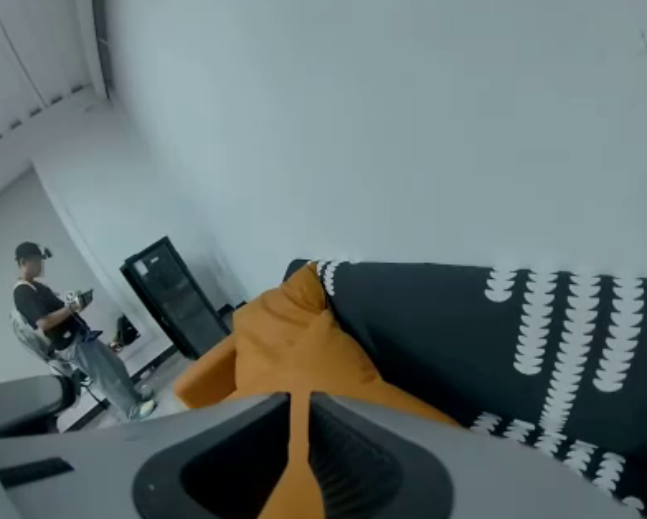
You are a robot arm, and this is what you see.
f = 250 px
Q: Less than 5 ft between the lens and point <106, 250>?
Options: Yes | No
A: No
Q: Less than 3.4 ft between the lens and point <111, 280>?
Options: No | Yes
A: No
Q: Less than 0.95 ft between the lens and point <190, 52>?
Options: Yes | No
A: No
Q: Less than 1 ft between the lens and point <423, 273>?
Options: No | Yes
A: No
